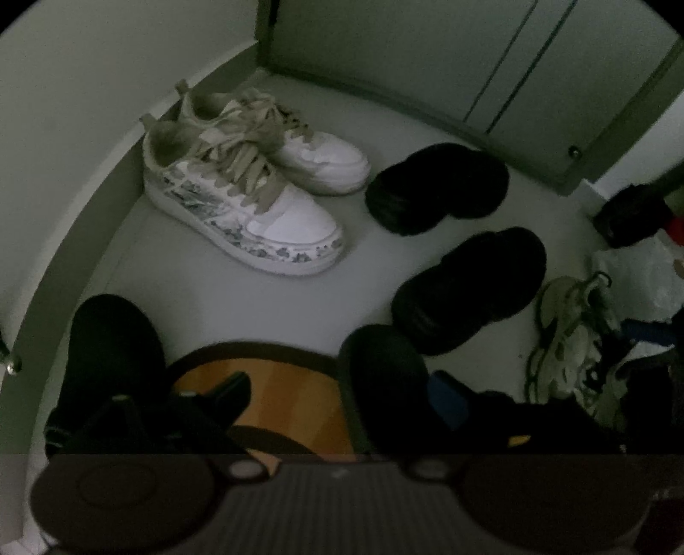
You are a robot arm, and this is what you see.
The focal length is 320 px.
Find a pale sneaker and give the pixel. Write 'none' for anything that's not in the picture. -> (x=568, y=341)
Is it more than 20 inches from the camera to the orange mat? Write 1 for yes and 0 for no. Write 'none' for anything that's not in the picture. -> 0
